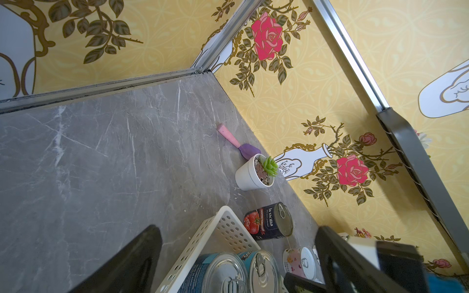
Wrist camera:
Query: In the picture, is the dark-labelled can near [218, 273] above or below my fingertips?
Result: The dark-labelled can near [218, 273] appears below the fingertips in the picture.
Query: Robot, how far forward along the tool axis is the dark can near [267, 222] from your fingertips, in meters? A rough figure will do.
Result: Looks like 0.21 m.
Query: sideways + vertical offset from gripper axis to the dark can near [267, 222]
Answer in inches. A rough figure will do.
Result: Aligning the claw with the dark can near [267, 222] in the end effector's frame takes 3 in to the right and 10 in down.
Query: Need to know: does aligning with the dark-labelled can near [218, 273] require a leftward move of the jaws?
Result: yes
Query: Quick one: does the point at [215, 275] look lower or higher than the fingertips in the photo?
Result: The point at [215, 275] is lower in the photo.
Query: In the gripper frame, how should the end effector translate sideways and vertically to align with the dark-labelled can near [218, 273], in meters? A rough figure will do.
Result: The gripper should go 0.02 m to the left and 0.17 m down.
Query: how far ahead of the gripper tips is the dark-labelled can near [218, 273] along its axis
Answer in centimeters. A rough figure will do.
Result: I'd say 7 cm.
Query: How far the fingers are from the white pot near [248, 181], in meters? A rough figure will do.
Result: approx 0.37 m
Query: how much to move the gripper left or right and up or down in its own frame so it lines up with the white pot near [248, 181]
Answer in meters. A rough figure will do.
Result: The alignment correction needed for the white pot near [248, 181] in the gripper's own frame is 0.04 m to the right and 0.21 m down.
